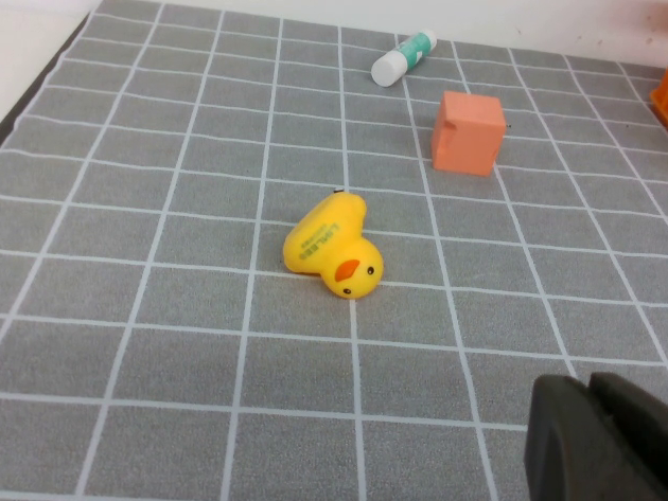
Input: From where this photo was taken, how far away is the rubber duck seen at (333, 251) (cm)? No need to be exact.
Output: Depth: 30 centimeters.
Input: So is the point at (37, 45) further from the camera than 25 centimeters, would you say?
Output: yes
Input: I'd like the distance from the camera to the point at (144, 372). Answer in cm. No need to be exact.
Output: 26 centimeters from the camera.
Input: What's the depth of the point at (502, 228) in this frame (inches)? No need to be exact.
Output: 15 inches or so.
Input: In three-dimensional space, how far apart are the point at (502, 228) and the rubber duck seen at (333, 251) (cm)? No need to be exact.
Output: It's about 12 centimeters.
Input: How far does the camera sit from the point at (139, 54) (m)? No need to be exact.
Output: Somewhere near 0.46 meters.
